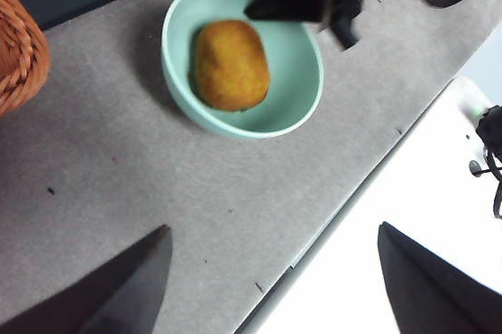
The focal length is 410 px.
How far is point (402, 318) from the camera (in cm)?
10.3
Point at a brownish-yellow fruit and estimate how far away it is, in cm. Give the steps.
Location: (232, 70)
Edges: (221, 20), (238, 109)
Size in pixels = √((238 − 221)² + (109 − 20)²) = 91 px
Real size ≈ 7.0 cm
Depth = focal length × real size / size in pixels = 410 × 7.0 / 91 = 31.5 cm
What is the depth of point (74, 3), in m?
0.305
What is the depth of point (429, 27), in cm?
50.7
